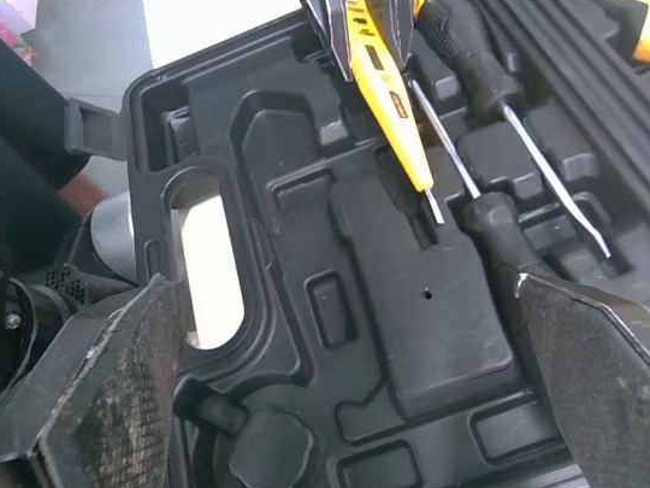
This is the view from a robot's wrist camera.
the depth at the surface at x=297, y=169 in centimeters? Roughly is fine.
21

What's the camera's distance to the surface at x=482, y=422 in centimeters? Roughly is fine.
15

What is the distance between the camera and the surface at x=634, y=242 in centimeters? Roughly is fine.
16

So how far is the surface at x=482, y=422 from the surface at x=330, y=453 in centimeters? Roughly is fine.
5

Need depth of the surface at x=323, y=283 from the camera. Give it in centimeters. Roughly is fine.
19

